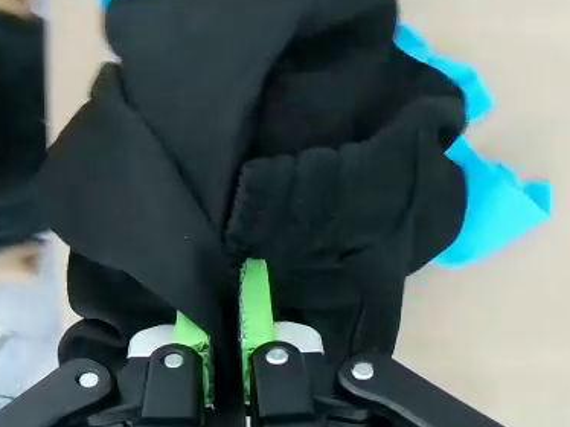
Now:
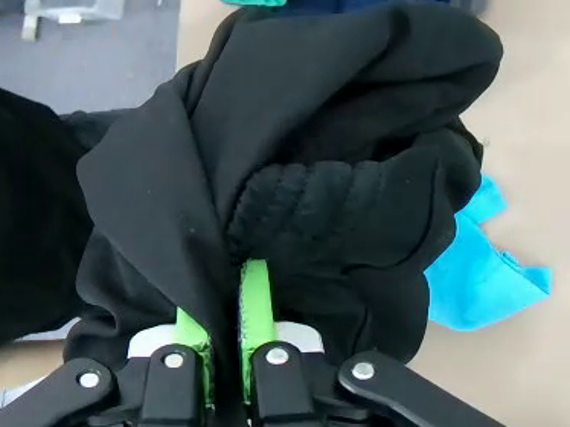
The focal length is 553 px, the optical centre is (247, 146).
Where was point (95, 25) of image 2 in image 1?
out of view
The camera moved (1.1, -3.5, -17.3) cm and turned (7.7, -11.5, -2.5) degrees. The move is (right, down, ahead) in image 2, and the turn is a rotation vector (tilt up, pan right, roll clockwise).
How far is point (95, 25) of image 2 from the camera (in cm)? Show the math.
Same point in image 1: out of view, so can't triangulate
Depth by eye ≈ 192.2 cm
